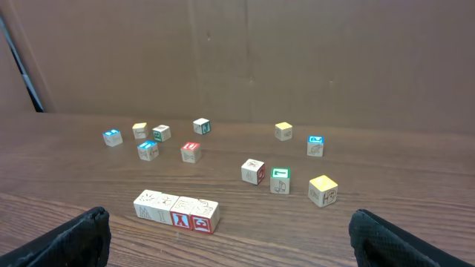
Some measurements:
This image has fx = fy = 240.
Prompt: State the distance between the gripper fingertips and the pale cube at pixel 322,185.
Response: 0.285 m

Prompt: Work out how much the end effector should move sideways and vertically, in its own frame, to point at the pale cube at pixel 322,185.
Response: right 0.124 m, down 0.143 m

